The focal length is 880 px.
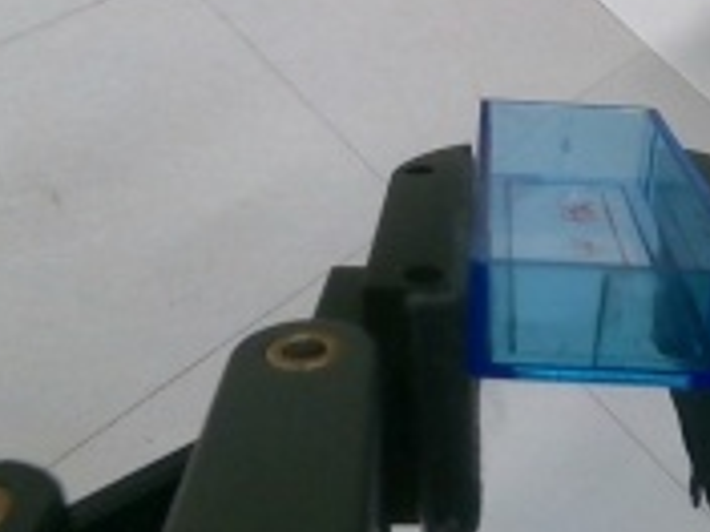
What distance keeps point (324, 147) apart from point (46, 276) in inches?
2.68

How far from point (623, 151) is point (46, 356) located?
0.398 ft

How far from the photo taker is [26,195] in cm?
20.2

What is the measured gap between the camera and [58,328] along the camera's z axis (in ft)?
0.62

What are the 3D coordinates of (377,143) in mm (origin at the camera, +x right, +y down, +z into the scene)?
(6, -30, 219)

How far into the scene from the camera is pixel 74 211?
202mm

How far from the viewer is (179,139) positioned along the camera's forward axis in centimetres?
21.3

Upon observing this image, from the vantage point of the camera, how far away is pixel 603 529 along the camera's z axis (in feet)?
0.58

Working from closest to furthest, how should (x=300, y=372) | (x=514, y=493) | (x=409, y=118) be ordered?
(x=300, y=372)
(x=514, y=493)
(x=409, y=118)

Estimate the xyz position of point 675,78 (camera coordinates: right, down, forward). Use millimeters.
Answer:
(92, -54, 241)

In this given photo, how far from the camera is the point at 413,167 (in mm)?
119

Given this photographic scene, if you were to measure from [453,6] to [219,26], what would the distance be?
6.3 cm

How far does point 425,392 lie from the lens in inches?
3.34

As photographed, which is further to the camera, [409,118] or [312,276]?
[409,118]

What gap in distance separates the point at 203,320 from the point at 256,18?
8.6cm

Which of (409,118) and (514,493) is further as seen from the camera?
(409,118)

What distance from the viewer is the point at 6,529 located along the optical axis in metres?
0.06
